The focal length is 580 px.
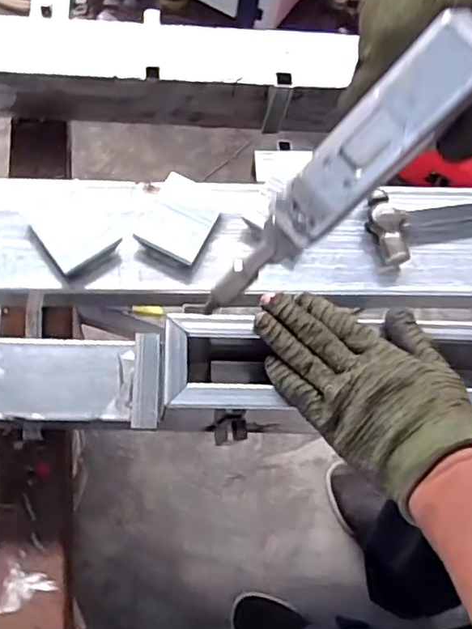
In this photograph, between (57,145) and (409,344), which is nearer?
(409,344)

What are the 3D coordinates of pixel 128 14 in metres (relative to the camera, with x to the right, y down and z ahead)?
(-0.335, -0.934, 1.641)

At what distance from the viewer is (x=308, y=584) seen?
127.8 centimetres

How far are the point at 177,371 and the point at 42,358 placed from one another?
169mm

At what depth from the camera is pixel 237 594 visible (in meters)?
1.257

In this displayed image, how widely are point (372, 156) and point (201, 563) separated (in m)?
1.143

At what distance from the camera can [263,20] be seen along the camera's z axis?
1.636 metres

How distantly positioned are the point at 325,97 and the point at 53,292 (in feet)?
1.442

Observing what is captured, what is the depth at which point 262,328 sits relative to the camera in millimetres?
521

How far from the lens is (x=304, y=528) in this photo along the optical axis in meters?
1.313

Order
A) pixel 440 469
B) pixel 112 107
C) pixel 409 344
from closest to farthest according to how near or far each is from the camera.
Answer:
pixel 440 469 → pixel 409 344 → pixel 112 107

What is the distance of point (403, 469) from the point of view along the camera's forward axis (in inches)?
18.36

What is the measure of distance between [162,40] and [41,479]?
0.557 meters

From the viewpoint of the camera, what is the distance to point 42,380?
0.590 meters

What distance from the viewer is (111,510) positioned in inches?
49.45

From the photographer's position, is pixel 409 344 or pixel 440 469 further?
pixel 409 344

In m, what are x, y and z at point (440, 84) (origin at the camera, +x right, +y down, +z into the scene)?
(0.088, -0.102, 0.250)

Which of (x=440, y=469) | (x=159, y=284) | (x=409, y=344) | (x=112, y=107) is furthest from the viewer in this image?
(x=112, y=107)

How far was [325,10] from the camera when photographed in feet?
5.641

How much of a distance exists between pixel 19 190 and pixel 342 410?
44.4 cm

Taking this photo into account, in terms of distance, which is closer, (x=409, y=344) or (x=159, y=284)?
(x=409, y=344)

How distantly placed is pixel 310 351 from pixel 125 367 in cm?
20.0

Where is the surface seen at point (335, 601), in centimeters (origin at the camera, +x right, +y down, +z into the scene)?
(18.0, 53.5, 126.7)
